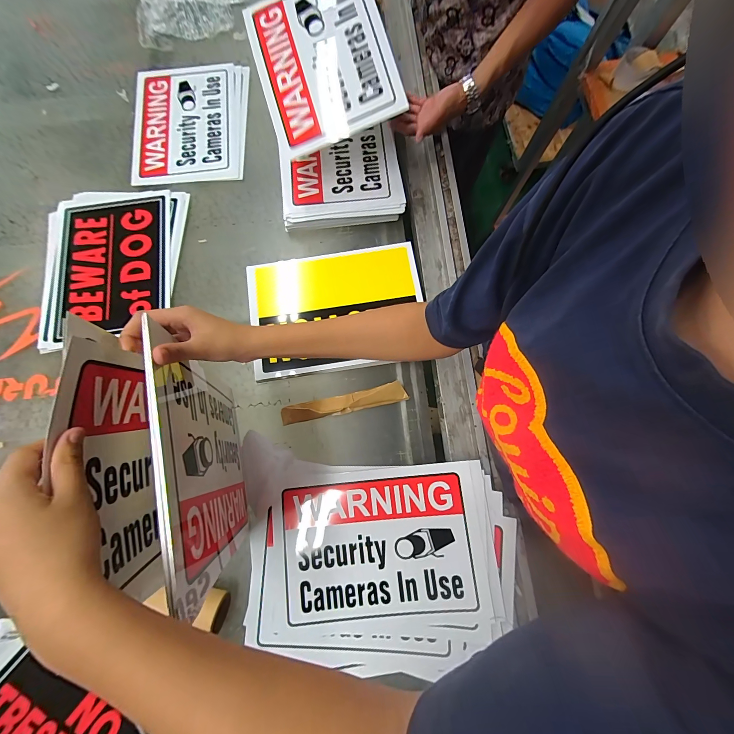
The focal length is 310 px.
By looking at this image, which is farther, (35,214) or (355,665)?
(35,214)

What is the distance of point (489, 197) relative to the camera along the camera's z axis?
1.612 m

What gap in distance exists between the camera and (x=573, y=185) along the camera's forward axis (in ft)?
0.729

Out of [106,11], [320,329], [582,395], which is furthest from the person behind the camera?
[106,11]

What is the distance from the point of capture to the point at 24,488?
0.738 feet

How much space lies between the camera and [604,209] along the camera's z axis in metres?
0.204

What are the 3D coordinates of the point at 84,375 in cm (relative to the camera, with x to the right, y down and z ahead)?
(-25.1, 0.8, 27.7)

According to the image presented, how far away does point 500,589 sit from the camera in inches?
19.87

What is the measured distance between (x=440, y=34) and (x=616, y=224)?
81.4cm

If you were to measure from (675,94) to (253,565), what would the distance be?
73.7 cm

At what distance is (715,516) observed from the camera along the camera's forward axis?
14.1 centimetres

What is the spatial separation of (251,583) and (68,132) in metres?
1.167

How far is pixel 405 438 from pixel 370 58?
2.350ft

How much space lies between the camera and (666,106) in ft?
0.591

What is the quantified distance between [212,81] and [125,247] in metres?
0.513

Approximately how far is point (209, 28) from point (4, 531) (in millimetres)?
1245

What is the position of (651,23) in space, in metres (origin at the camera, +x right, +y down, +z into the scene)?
(0.766, -0.924, 0.839)

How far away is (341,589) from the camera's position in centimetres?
52.8

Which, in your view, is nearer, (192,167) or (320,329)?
(320,329)

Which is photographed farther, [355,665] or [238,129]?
[238,129]

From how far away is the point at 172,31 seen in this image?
0.840 metres

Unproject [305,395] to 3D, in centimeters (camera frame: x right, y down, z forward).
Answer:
(-12.4, 5.7, 62.2)

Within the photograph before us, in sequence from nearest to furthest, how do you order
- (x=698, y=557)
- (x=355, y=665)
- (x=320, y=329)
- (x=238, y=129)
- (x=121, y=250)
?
(x=698, y=557) → (x=320, y=329) → (x=355, y=665) → (x=121, y=250) → (x=238, y=129)
